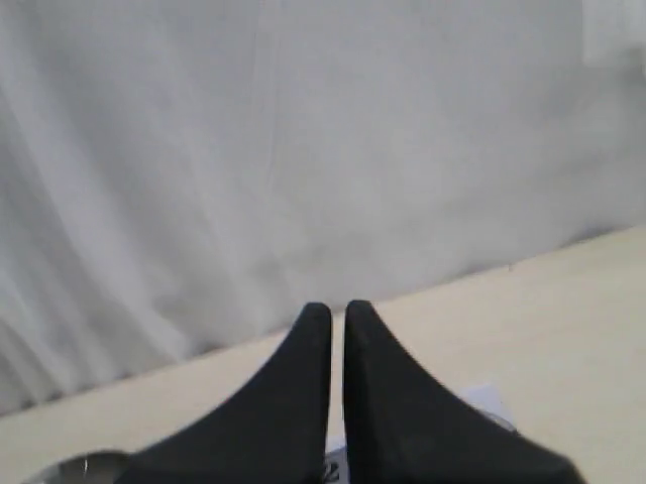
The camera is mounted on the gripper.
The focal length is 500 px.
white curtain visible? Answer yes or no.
Yes.

